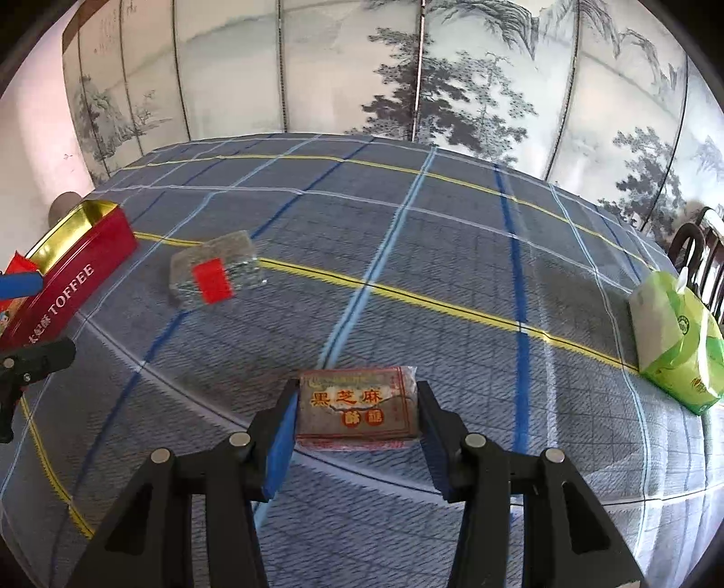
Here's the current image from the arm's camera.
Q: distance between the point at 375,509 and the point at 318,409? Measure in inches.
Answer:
2.0 inches.
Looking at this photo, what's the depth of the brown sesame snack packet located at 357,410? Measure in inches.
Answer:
3.9 inches.
